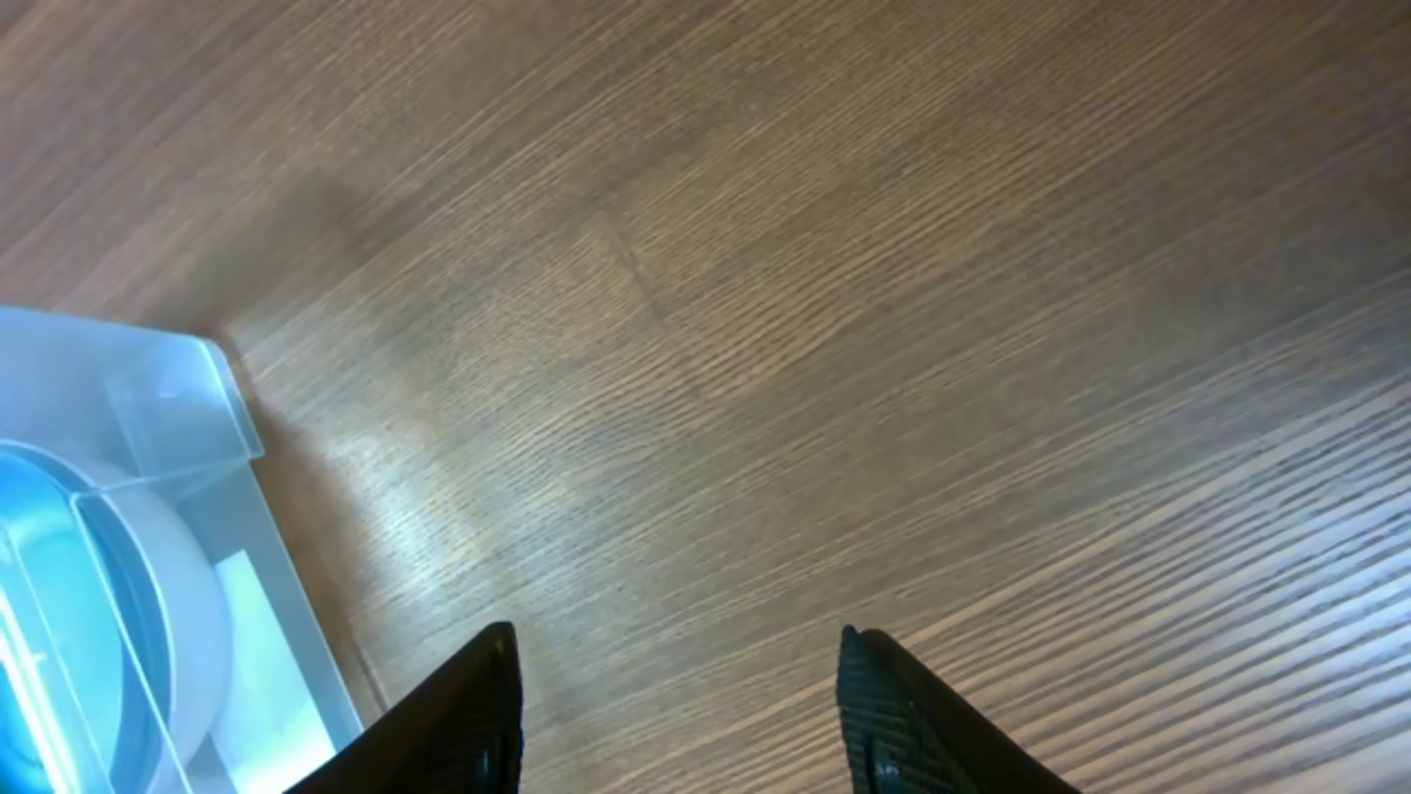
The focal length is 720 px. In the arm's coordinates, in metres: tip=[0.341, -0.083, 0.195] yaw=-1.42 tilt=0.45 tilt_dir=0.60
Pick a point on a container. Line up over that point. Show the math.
Container: at (173, 693)
Spot straight below the gripper: (802, 465)
Error right in the image ≈ -0.258 m
Error up in the image ≈ -0.098 m
Image right, in the arm's axes = (cos(yaw), sin(yaw)) = (cos(-1.42), sin(-1.42)) = (0.150, -0.989)
Image up, in the arm's axes = (-sin(yaw), cos(yaw)) = (0.989, 0.150)
Move = error right × image right + error up × image up = -0.258 × (0.150, -0.989) + (-0.098) × (0.989, 0.150) = (-0.136, 0.240) m
Target = tip + move = (0.341, -0.083) + (-0.136, 0.240) = (0.205, 0.157) m
Distance to move = √((-0.136)² + 0.240²) = 0.276 m
Already lined up (within 0.02 m)? 0.276 ≥ 0.02, so no
